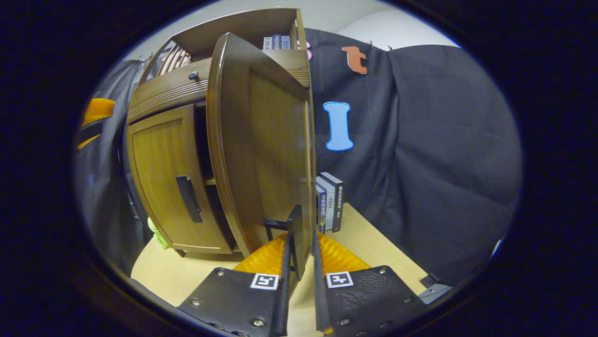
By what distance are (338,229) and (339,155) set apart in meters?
0.412

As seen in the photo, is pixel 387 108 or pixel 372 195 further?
pixel 372 195

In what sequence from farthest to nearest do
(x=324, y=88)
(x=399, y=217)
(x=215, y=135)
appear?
(x=399, y=217)
(x=324, y=88)
(x=215, y=135)

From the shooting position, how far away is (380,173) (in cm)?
81.7

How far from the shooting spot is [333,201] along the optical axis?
0.526 metres

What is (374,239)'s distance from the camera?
459mm

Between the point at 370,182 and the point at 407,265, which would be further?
the point at 370,182

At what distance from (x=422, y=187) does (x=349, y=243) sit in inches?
21.01

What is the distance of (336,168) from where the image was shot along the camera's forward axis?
0.760 m

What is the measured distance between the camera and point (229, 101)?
0.089 m

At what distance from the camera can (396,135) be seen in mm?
746

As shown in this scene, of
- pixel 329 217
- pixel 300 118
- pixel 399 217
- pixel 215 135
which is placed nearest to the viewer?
pixel 215 135

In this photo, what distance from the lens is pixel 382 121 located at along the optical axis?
2.347ft

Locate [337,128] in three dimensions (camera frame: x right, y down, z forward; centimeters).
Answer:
(18.8, -24.8, 71.0)

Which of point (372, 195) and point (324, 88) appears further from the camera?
point (372, 195)

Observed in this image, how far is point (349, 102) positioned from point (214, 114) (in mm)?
787

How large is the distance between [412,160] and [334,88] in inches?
24.25

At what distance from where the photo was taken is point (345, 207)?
76.5cm

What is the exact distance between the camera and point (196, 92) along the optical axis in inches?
8.76

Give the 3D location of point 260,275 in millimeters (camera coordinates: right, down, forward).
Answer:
(-21, 64, 61)

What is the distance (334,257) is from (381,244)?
48.3cm

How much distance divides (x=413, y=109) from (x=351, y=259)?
926mm

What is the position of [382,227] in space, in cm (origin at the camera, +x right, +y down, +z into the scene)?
(59.6, 45.5, 89.3)
